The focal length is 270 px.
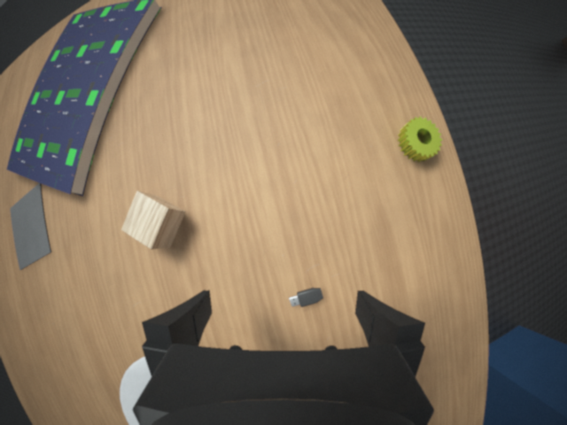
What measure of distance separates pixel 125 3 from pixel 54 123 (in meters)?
0.172

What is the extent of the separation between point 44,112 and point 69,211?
5.27 inches

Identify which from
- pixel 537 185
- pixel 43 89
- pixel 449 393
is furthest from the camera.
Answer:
pixel 537 185

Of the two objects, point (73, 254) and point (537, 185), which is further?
point (537, 185)

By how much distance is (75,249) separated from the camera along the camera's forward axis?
0.218m

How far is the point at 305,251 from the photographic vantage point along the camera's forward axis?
0.207 m

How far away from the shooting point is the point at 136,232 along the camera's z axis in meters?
0.181

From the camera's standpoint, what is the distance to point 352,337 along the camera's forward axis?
20.0 centimetres

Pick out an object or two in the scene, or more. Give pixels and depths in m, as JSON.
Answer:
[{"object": "block", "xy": [152, 220], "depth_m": 0.181}, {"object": "tile", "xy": [30, 227], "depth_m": 0.221}, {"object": "book", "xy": [78, 94], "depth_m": 0.209}, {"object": "gear", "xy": [425, 137], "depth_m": 0.200}, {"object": "plug", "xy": [306, 297], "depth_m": 0.199}]

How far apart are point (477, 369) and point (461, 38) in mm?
1662

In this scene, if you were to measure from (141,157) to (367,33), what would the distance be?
255 millimetres

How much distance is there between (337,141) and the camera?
21.2 cm

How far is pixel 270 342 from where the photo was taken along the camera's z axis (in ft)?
0.668

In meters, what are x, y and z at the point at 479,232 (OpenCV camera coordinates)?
(0.899, 0.091, 0.982)

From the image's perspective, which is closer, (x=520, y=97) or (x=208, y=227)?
(x=208, y=227)

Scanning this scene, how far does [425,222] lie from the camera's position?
204 mm

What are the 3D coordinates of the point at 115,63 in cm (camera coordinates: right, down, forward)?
(-17.7, -15.7, 20.9)

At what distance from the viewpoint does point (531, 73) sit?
101.3 cm
